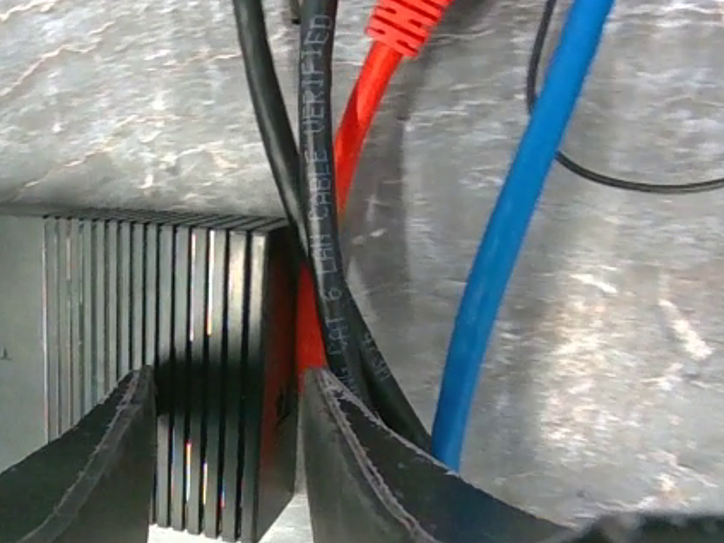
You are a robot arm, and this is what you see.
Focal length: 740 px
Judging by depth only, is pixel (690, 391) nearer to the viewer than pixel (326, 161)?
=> Nope
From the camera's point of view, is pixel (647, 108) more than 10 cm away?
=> Yep
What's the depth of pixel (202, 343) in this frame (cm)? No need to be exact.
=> 14 cm
